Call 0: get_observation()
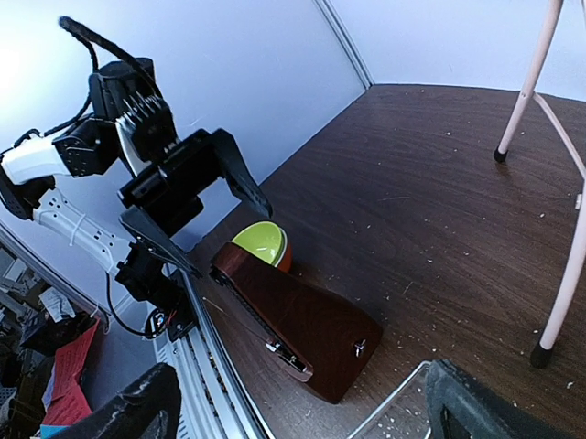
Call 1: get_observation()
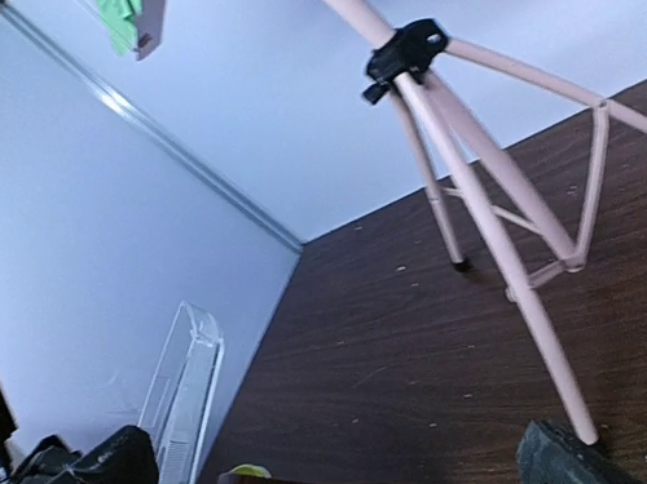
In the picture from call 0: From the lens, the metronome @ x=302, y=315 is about 26.1 centimetres away.
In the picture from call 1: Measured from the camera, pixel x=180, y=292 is 86.0 centimetres away.
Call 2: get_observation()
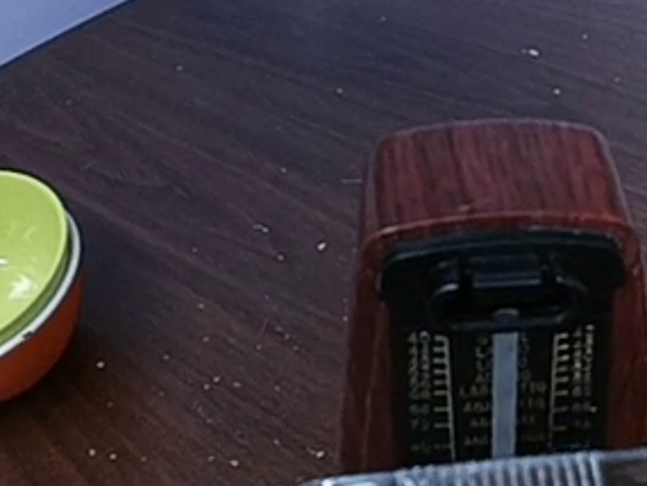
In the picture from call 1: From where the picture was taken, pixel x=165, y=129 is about 90.9 centimetres away.
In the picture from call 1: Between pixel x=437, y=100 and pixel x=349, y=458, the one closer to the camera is pixel x=437, y=100.
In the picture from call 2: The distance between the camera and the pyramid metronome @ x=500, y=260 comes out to 10.0 centimetres.
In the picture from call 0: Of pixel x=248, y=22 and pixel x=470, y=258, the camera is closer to pixel x=470, y=258.
